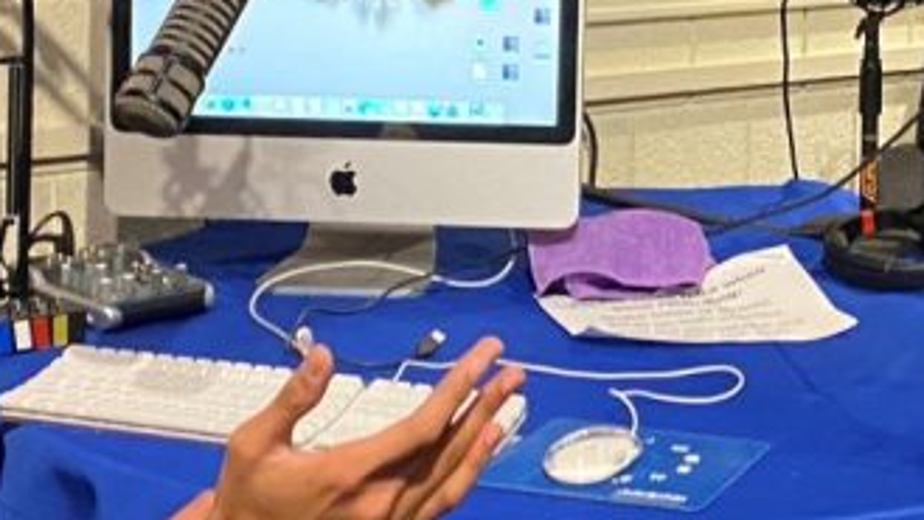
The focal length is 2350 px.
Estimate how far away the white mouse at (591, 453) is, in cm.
198.0
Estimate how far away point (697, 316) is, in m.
2.449
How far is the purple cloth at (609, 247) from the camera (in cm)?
256.4
